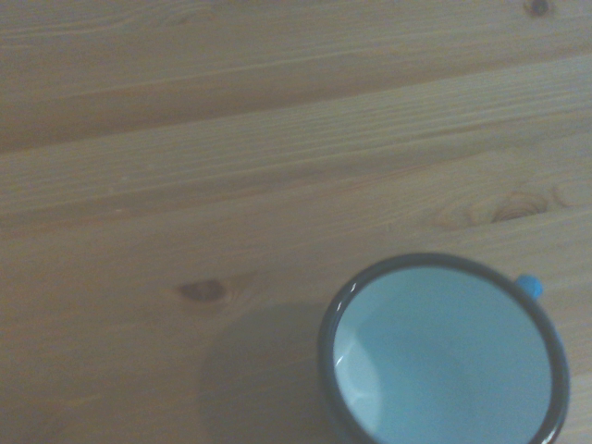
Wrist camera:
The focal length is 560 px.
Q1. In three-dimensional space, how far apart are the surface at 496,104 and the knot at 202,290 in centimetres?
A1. Around 21.6cm, point to point.

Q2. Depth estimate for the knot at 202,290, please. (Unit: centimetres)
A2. That's 29.5cm.

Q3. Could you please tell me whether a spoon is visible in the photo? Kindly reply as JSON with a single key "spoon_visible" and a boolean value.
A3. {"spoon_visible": false}

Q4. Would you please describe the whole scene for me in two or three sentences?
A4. A round, mug-like vessel with a pale blue interior and a dark rim sits at the lower right on a light wooden surface, with a small bit of brighter blue showing beside its rim. The wood has visible grain and several darker knots, and a soft shadow falls to the left of the vessel. The rest of the surface is clear, and the image is dim and slightly blurry.

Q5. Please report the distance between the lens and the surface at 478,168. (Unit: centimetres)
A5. That's 33.3cm.

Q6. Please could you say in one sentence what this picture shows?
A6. The picture shows a pale blue, dark-rimmed vessel that looks like an empty mug, seen from above on a wooden surface.

